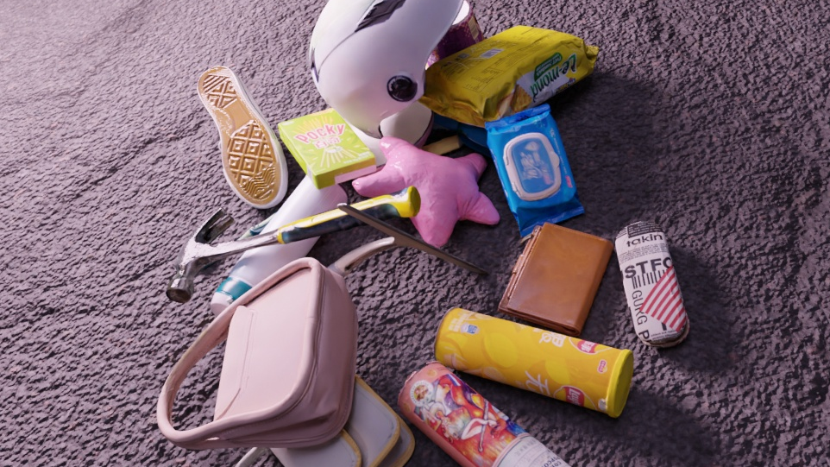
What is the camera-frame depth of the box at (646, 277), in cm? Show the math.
Edges: (635, 222), (668, 346)
Real size across the line of sight ≈ 15.0 cm
Apparent size = √((668 − 635)² + (346 − 222)²) = 128 px
Focal length ≈ 790 px
Depth = focal length × real size ÷ apparent size = 790 × 15.0 ÷ 128 = 92.6 cm
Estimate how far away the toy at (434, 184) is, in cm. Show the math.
Edges: (358, 193), (484, 194)
Real size across the line of sight ≈ 16.4 cm
Apparent size = √((484 − 358)² + (194 − 193)²) = 126 px
Depth = focal length × real size ÷ apparent size = 790 × 16.4 ÷ 126 = 102.8 cm
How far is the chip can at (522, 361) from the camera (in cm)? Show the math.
Edges: (437, 330), (630, 389)
Real size across the line of sight ≈ 22.1 cm
Apparent size = √((630 − 437)² + (389 − 330)²) = 202 px
Depth = focal length × real size ÷ apparent size = 790 × 22.1 ÷ 202 = 86.4 cm
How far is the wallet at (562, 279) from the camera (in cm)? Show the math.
Edges: (574, 229), (537, 325)
Real size across the line of sight ≈ 12.4 cm
Apparent size = √((574 − 537)² + (325 − 229)²) = 103 px
Depth = focal length × real size ÷ apparent size = 790 × 12.4 ÷ 103 = 95.1 cm
